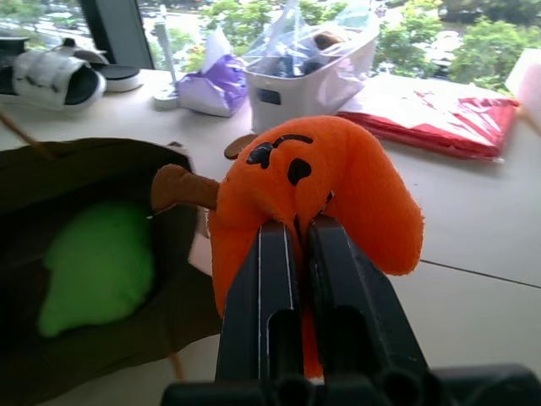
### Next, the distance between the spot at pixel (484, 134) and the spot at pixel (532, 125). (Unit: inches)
Roughly 4.2 in in a straight line.

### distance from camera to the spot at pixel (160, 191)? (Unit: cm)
Its depth is about 12.6 cm.

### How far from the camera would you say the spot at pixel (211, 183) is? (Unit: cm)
The depth is 12.5 cm.

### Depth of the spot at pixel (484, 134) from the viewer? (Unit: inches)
Roughly 16.7 in.

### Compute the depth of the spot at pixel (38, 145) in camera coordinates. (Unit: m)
Close to 0.172 m.

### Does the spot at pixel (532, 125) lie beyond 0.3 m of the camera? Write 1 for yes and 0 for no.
1

